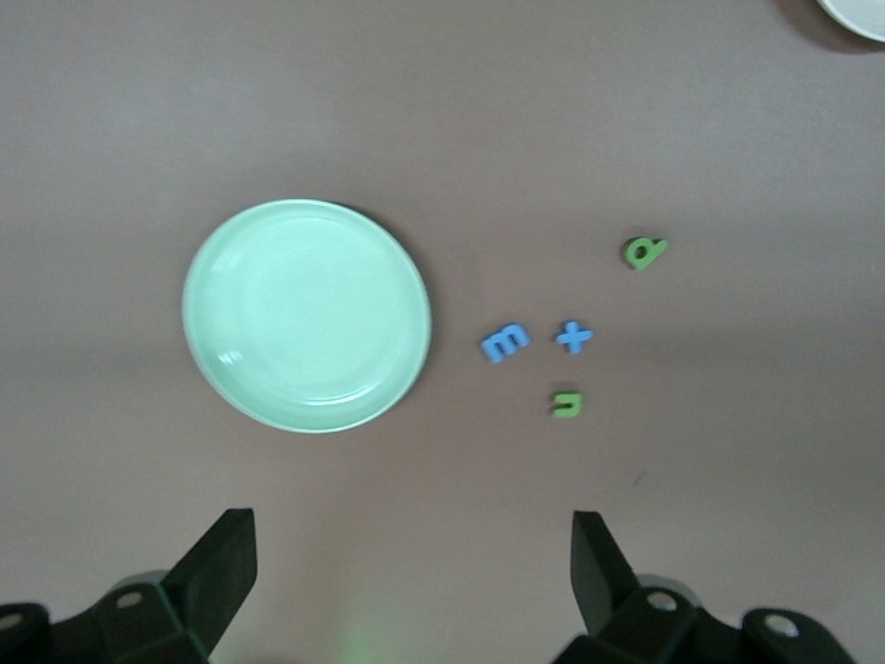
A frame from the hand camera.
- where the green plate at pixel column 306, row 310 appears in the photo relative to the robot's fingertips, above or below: above
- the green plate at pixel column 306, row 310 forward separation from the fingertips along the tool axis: 30.1 centimeters
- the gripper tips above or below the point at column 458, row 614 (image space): above
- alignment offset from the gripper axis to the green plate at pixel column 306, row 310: left by 11.1 centimeters and up by 5.9 centimeters
